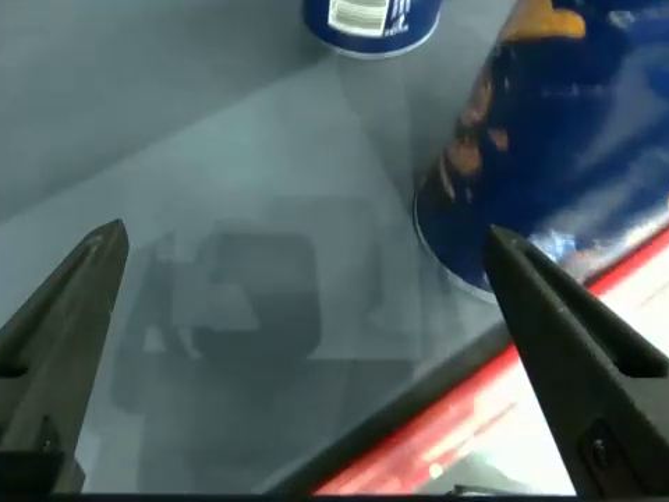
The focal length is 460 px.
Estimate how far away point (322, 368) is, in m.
0.158
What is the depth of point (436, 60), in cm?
21.7
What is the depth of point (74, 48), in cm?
23.3
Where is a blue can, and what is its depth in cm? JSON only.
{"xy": [371, 28], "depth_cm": 20.1}
